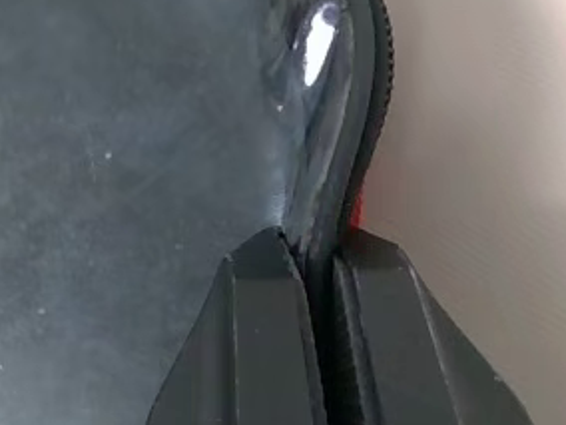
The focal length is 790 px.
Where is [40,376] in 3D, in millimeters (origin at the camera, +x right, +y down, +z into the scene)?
(-34, 23, 110)

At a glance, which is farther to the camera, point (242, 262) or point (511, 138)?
point (511, 138)

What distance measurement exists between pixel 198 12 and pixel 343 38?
29 millimetres

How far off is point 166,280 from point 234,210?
14 millimetres

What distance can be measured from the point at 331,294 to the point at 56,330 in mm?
48

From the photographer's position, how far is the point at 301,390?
0.221 feet

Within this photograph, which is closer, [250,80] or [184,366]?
[184,366]

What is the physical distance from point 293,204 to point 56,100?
0.171 feet

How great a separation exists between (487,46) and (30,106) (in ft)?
0.238

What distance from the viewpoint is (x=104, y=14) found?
0.407 feet

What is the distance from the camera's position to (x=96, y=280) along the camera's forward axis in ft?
0.365

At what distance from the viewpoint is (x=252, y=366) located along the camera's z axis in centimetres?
7.0

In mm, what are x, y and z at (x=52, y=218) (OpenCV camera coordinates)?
(-35, 1, 117)

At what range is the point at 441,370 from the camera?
0.070m

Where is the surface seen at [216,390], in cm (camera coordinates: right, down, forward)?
(-0.6, 1.5, 6.8)

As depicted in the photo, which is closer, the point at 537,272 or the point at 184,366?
the point at 184,366

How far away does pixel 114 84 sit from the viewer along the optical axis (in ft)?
0.395

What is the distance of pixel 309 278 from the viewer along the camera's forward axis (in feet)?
0.275

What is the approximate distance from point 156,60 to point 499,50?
0.052m

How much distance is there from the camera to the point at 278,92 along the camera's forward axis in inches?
4.17

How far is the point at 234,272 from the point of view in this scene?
8.0 centimetres
